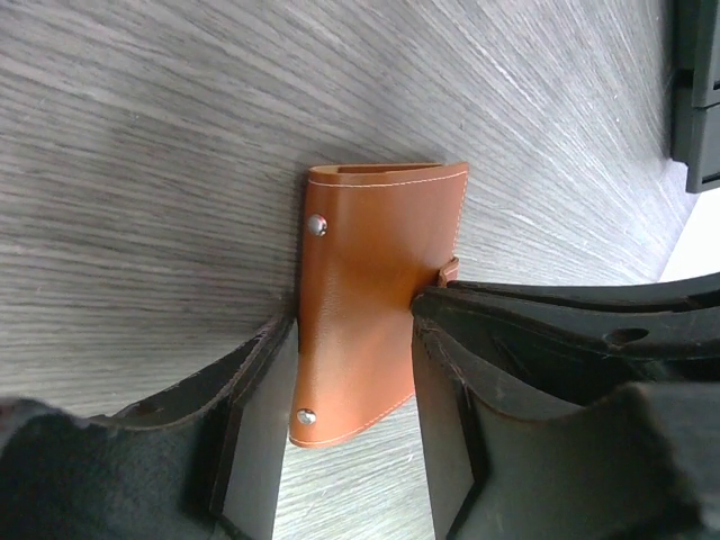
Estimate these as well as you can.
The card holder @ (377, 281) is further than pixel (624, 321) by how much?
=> approx. 4.2 cm
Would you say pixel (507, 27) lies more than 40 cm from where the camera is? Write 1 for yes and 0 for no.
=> 0
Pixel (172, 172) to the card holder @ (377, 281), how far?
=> approx. 7.5 cm
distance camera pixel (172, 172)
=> approx. 10.9 cm
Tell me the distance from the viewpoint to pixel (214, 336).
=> approx. 13.4 cm
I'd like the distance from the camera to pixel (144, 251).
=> approx. 11.0 cm
